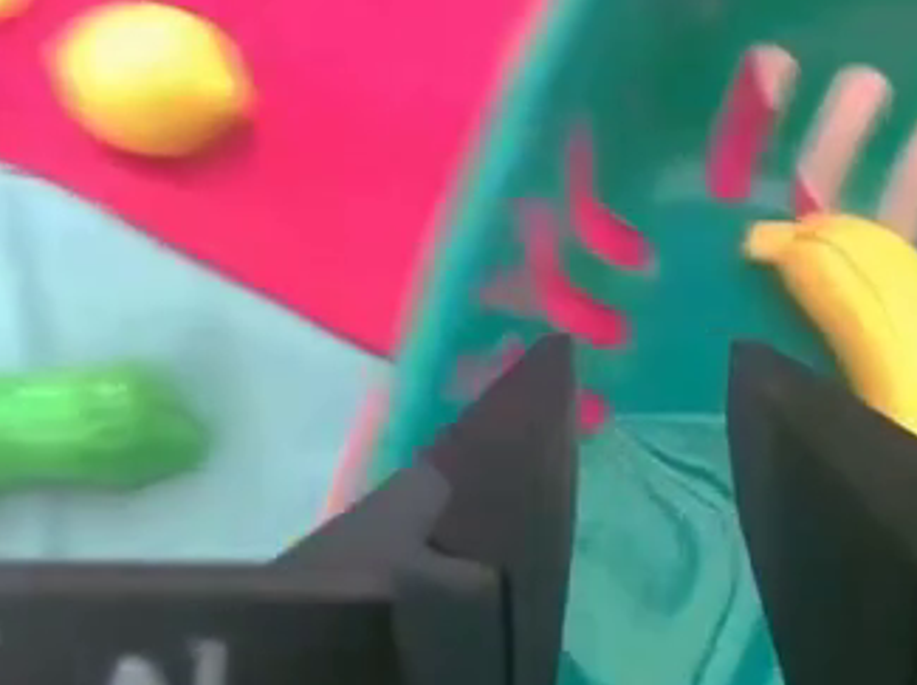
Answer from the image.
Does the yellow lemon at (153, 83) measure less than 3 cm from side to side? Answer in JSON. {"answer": false}
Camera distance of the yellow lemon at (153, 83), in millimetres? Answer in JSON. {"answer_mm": 252}
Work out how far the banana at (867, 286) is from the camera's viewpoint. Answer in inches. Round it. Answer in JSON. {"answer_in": 9}
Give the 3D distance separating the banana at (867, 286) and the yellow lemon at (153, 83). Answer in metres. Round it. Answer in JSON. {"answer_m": 0.20}
